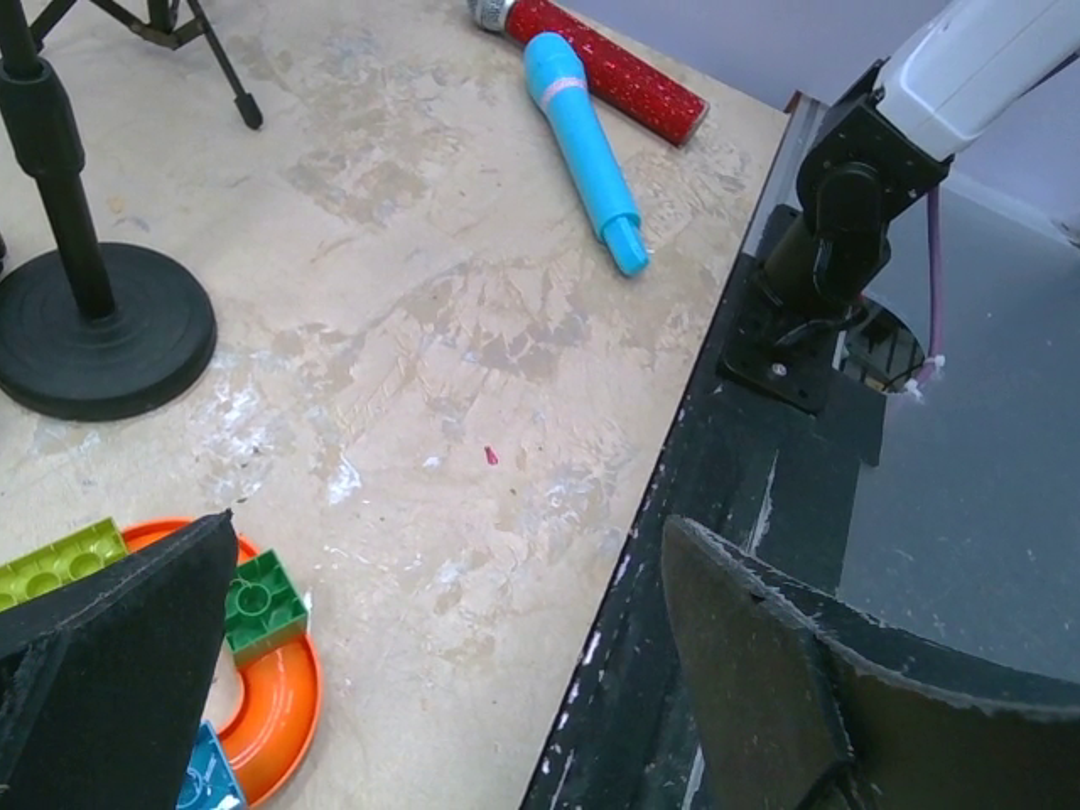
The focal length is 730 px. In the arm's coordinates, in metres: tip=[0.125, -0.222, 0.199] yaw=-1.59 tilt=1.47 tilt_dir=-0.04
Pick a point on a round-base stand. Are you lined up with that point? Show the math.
Round-base stand: at (90, 370)
Spot straight below the gripper: (368, 735)
Gap right in the image ≈ -0.150 m
Gap up in the image ≈ 0.153 m
Image right, in the arm's axes = (cos(yaw), sin(yaw)) = (cos(-1.59), sin(-1.59)) = (-0.019, -1.000)
Image up, in the arm's axes = (-sin(yaw), cos(yaw)) = (1.000, -0.019)
Move = gap right × image right + gap up × image up = -0.150 × (-0.019, -1.000) + 0.153 × (1.000, -0.019) = (0.156, 0.147) m
Goal = tip + move = (0.125, -0.222) + (0.156, 0.147) = (0.281, -0.075) m
Length of the move = √(0.156² + 0.147²) = 0.214 m
Lined up (within 0.02 m)? 0.214 ≥ 0.02, so no
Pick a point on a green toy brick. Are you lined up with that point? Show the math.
Green toy brick: at (90, 549)
Spot straight below the gripper: (368, 735)
Gap right in the image ≈ -0.120 m
Gap up in the image ≈ 0.060 m
Image right, in the arm's axes = (cos(yaw), sin(yaw)) = (cos(-1.59), sin(-1.59)) = (-0.019, -1.000)
Image up, in the arm's axes = (-sin(yaw), cos(yaw)) = (1.000, -0.019)
Move = gap right × image right + gap up × image up = -0.120 × (-0.019, -1.000) + 0.060 × (1.000, -0.019) = (0.062, 0.119) m
Goal = tip + move = (0.125, -0.222) + (0.062, 0.119) = (0.187, -0.103) m
Length of the move = √(0.062² + 0.119²) = 0.134 m
Lined up (within 0.02 m)? 0.134 ≥ 0.02, so no
